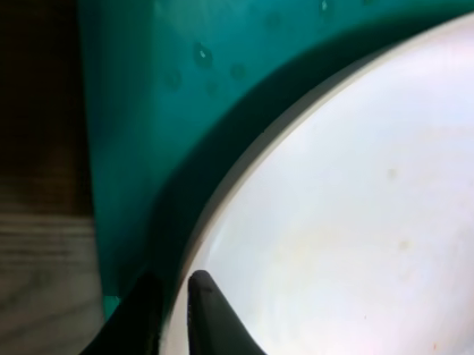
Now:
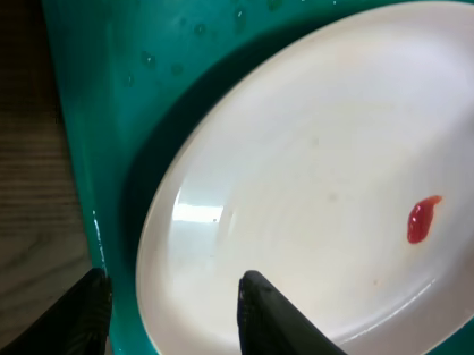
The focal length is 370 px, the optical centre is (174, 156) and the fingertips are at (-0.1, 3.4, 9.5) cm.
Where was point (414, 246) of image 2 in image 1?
out of view
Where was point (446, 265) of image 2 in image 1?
out of view
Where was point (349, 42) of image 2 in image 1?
[452, 51]
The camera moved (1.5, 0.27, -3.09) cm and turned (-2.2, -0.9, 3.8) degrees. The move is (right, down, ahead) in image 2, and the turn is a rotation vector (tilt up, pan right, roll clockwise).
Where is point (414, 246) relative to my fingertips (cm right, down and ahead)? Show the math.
Same point in image 1: out of view, so can't triangulate
Estimated depth ~ 17.5 cm
Right of the camera ~ 11.5 cm
Down from the camera ~ 4.3 cm
From the fingertips = (right, down, depth) - fingertips = (11.5, 4.3, 17.5) - (-0.1, 3.4, 9.5) = (11.6, 0.9, 8.0) cm
Between the fingers? no
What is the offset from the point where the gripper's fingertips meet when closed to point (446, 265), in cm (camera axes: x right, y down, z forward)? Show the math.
Same point in image 1: out of view, so can't triangulate
Estimated depth ~ 18.3 cm
Right of the camera ~ 13.7 cm
Down from the camera ~ 5.5 cm
From the fingertips = (right, down, depth) - fingertips = (13.7, 5.5, 18.3) - (-0.1, 3.4, 9.5) = (13.8, 2.1, 8.8) cm
Between the fingers? no
